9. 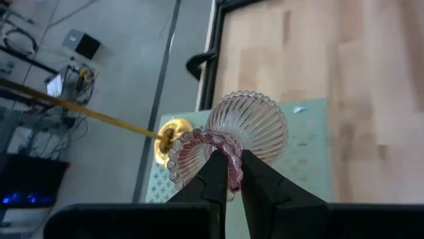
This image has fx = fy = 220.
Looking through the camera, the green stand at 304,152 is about 0.2 m away.
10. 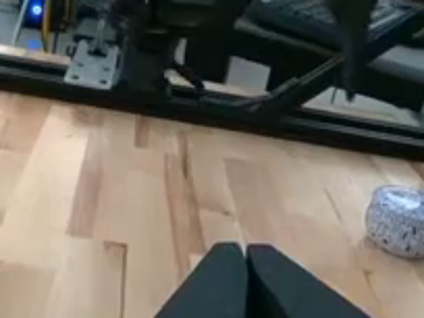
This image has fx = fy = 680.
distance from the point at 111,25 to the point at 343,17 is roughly 0.3 m
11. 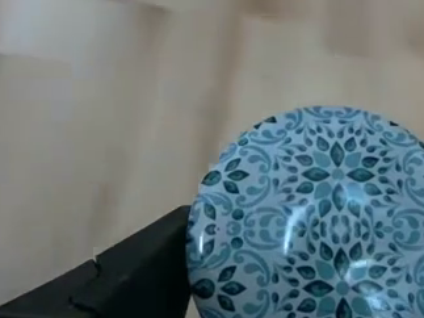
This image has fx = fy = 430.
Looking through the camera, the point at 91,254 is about 0.2 m away.
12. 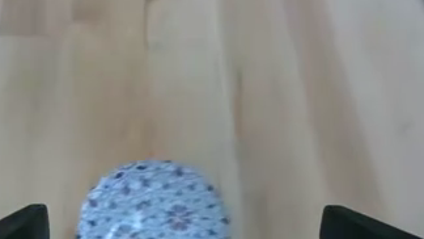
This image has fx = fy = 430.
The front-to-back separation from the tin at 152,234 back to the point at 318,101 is 0.1 m.
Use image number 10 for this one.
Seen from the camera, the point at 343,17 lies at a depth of 0.5 m.
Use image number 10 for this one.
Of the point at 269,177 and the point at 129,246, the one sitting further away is the point at 269,177.
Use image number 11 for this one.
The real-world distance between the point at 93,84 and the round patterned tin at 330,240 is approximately 0.2 m.
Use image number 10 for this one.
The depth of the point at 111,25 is 0.7 m.
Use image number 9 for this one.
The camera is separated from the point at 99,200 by 1.8 m.
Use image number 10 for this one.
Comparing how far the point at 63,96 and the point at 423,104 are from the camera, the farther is the point at 423,104.
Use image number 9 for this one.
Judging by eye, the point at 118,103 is 2.2 m from the camera.
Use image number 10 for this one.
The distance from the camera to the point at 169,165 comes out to 0.6 m.
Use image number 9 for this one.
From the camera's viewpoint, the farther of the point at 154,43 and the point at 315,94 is the point at 154,43.
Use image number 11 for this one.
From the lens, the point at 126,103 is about 0.2 m away.
